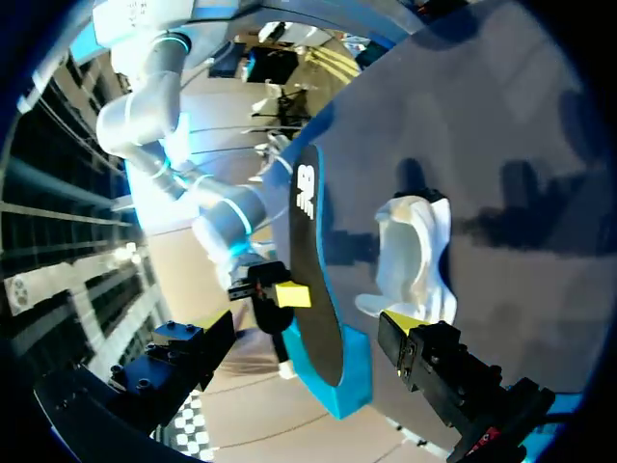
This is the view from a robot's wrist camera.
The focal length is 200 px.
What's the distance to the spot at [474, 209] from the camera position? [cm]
22 cm

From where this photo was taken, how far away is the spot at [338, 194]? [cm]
52 cm

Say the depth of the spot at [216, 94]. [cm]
180 cm

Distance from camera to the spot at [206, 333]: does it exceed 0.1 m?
no

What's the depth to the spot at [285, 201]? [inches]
33 in

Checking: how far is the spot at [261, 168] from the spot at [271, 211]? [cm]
136 cm

